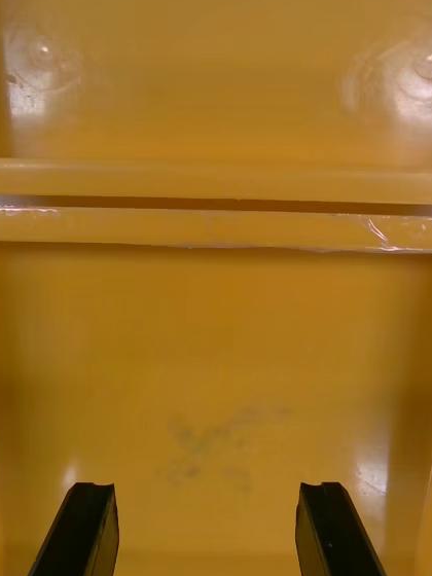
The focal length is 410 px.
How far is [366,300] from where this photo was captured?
24.9cm

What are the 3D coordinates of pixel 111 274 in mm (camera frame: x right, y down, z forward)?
(-63, -8, 244)

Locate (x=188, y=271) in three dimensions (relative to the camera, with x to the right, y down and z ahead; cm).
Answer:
(-1.6, -1.0, 24.4)

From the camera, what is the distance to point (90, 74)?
21.9 centimetres

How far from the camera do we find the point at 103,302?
24.8cm

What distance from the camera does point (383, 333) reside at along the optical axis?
0.832 feet

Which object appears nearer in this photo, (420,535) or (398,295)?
(398,295)

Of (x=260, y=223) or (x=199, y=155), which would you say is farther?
(x=199, y=155)

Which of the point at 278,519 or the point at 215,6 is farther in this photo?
the point at 278,519

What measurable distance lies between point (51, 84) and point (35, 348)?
15.5 centimetres

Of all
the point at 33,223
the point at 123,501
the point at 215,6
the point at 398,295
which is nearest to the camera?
the point at 33,223

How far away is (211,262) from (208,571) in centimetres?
23.0

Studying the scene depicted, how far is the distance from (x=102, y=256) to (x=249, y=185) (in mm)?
110

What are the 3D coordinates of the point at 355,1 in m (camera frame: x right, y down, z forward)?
(0.072, -0.148, 0.213)

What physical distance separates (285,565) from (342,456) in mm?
98

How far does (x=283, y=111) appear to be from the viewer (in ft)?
0.735

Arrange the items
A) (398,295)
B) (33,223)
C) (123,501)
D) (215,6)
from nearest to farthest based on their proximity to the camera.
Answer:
(33,223), (215,6), (398,295), (123,501)

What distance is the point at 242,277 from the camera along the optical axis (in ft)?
0.803

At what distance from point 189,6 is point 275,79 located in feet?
0.189

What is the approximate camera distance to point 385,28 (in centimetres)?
21.6

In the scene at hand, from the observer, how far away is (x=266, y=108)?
0.223m

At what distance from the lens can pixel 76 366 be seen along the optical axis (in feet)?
0.840

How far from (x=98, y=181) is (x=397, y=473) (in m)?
0.267
